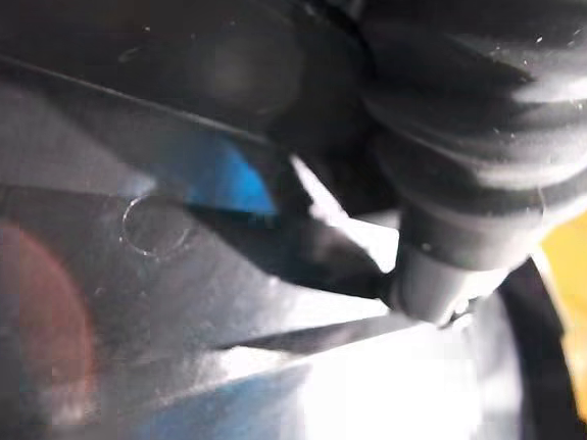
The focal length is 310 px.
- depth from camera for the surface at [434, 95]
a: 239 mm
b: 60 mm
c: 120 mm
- b: 60 mm
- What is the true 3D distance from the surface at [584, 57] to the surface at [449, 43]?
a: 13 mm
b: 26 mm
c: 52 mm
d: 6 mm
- b: 26 mm
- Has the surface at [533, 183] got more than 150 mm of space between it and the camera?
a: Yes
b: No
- b: No
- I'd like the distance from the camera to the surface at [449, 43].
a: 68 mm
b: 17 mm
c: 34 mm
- a: 68 mm
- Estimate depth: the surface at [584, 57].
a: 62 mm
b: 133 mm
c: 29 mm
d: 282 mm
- a: 62 mm
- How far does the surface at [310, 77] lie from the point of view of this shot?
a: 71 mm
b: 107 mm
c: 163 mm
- a: 71 mm
